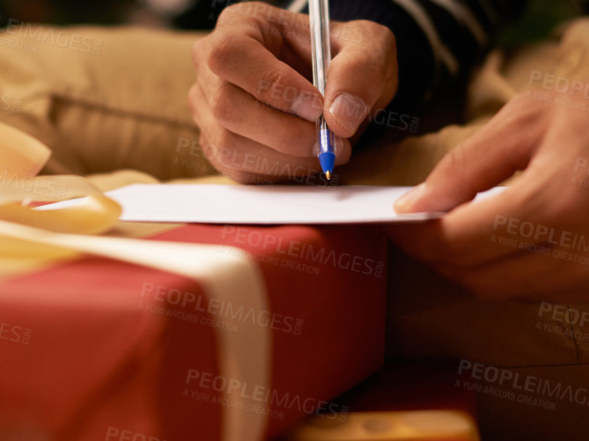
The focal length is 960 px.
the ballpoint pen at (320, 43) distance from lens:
21.7 inches.
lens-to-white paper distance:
19.6 inches.
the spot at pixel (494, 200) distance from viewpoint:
17.0 inches.
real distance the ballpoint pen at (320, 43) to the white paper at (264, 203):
4.3 inches.
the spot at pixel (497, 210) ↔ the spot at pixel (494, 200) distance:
0.2 inches.
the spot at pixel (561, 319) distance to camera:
20.5 inches.
